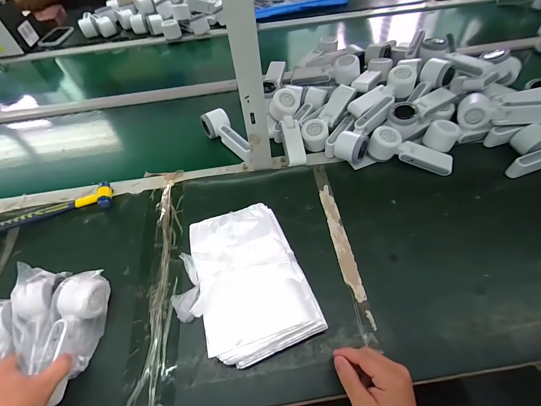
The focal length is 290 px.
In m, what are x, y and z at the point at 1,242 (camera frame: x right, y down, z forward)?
(-0.520, 0.075, 0.561)

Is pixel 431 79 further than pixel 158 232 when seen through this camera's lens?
Yes

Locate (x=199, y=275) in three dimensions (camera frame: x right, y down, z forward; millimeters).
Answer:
(-111, 112, 446)

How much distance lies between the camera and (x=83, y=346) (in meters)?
0.414

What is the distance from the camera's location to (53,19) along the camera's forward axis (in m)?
1.111

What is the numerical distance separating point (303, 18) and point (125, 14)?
2.064 feet

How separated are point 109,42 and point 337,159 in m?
0.975

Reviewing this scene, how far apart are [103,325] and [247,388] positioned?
0.236 metres

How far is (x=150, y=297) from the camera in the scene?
473mm

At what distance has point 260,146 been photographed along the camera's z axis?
21.61 inches

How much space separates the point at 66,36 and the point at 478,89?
134.4 cm

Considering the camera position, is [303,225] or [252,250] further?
[303,225]

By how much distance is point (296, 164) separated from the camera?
0.599 metres

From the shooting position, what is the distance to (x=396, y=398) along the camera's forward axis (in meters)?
0.316

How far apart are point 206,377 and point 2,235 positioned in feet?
1.633

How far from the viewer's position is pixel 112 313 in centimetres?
46.2

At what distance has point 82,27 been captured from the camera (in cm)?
102.0

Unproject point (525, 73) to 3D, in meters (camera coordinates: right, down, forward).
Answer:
(0.784, -0.400, 0.865)

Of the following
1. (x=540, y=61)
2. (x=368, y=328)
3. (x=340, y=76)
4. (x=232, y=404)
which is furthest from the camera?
(x=540, y=61)

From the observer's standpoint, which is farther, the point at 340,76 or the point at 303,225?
the point at 340,76

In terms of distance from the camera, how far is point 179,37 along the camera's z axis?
100.8 cm

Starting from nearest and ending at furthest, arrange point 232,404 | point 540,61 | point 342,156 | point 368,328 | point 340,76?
point 232,404, point 368,328, point 342,156, point 340,76, point 540,61

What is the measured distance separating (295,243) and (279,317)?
13.9 centimetres
